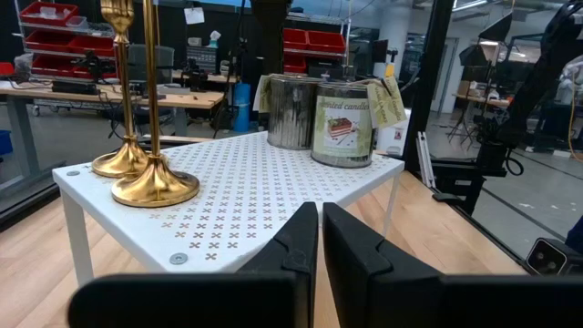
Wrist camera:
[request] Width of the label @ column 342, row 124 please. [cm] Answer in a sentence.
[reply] In reality, the label @ column 342, row 124 is 6 centimetres wide.
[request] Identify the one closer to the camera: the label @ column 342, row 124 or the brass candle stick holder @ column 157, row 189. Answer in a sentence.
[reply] Between the brass candle stick holder @ column 157, row 189 and the label @ column 342, row 124, the nearer to the camera turns out to be the brass candle stick holder.
